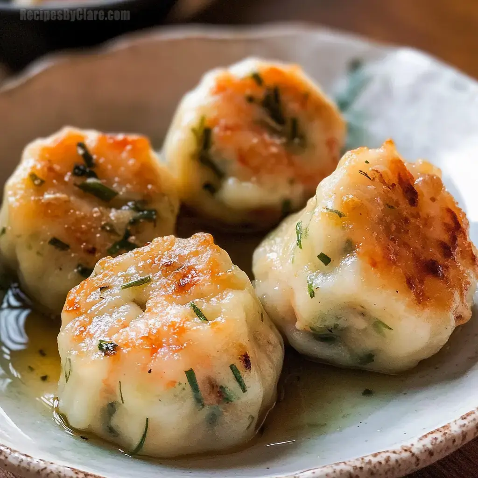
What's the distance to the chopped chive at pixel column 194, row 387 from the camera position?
175 millimeters
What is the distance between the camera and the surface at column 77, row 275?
210 millimeters
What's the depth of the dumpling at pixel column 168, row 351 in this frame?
174 millimeters
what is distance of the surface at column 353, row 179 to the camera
187 millimeters
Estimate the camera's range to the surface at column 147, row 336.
176 millimeters
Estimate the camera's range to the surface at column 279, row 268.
202 millimeters
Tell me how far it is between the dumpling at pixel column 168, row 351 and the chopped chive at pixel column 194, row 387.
9 millimeters
